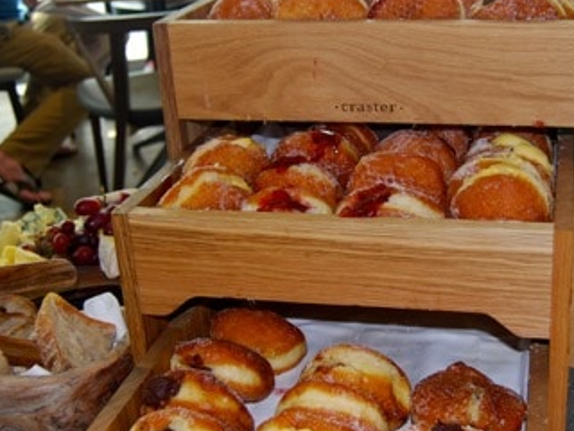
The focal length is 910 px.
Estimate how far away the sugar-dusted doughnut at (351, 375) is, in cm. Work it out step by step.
Edge pixels: (309, 359), (411, 408)
Physical size ≈ 10.5 cm
Size in pixels = √((411 - 309)² + (408 - 359)²) = 113 px
Depth = focal length · physical size / size in pixels = 910 · 10.5 / 113 = 84.6 cm
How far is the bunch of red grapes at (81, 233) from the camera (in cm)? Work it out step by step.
Edge pixels: (111, 193), (78, 267)
Physical size ≈ 10.6 cm
Size in pixels = √((111 - 78)² + (267 - 193)²) = 81 px
Depth = focal length · physical size / size in pixels = 910 · 10.6 / 81 = 119.1 cm
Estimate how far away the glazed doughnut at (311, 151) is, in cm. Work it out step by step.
Edge pixels: (280, 139), (357, 163)
Physical size ≈ 9.0 cm
Size in pixels = √((357 - 280)² + (163 - 139)²) = 81 px
Depth = focal length · physical size / size in pixels = 910 · 9.0 / 81 = 101.1 cm
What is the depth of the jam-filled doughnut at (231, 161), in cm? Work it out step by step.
Edge pixels: (189, 154), (267, 165)
Physical size ≈ 8.7 cm
Size in pixels = √((267 - 189)² + (165 - 154)²) = 79 px
Depth = focal length · physical size / size in pixels = 910 · 8.7 / 79 = 100.2 cm
